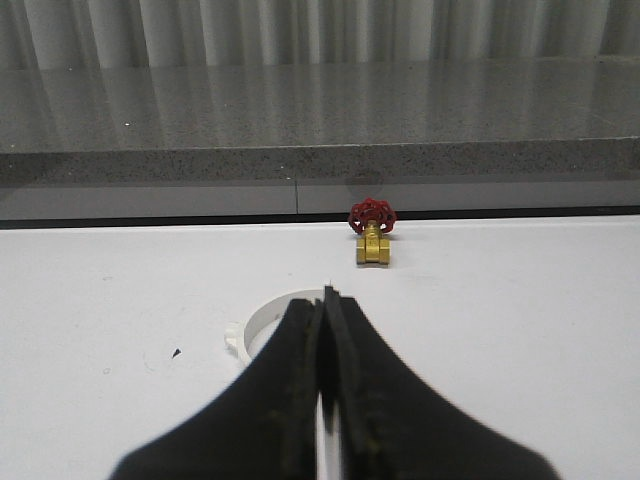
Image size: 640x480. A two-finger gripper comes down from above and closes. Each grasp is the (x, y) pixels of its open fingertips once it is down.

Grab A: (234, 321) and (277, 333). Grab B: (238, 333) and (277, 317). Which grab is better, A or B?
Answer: A

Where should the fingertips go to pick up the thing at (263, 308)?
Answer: [[234, 328], [268, 334]]

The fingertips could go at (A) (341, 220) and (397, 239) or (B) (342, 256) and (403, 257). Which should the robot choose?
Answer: B

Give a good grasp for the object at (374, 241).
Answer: [[350, 245], [392, 249]]

